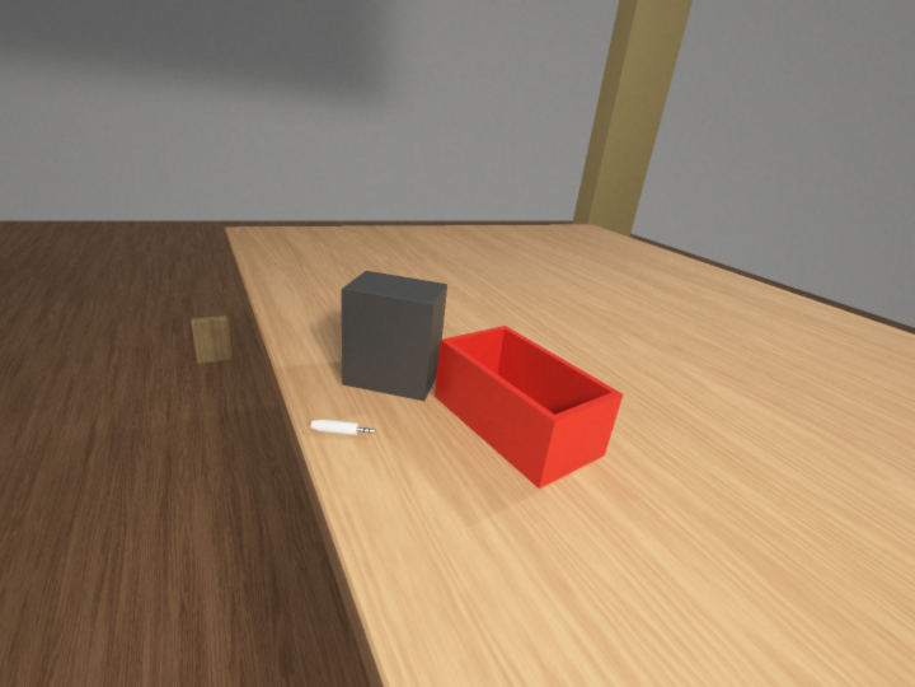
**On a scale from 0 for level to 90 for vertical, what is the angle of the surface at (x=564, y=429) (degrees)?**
approx. 90 degrees

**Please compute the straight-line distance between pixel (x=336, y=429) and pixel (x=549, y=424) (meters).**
approx. 0.15 m

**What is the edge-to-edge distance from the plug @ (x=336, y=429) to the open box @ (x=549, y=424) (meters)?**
approx. 0.07 m

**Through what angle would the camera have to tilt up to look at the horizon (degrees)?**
approx. 26 degrees

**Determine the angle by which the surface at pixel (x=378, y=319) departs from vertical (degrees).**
approx. 0 degrees

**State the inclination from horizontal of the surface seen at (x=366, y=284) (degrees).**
approx. 0 degrees

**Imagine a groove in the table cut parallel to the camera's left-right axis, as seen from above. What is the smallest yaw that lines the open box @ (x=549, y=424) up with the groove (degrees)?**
approx. 54 degrees

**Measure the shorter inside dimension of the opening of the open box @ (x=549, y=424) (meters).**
approx. 0.06 m

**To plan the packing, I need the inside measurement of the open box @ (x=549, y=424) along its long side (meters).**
approx. 0.12 m

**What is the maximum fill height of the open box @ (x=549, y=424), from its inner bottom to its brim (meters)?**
approx. 0.05 m

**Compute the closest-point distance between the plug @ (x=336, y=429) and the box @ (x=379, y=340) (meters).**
approx. 0.06 m

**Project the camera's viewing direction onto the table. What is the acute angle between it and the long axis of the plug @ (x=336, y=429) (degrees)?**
approx. 89 degrees

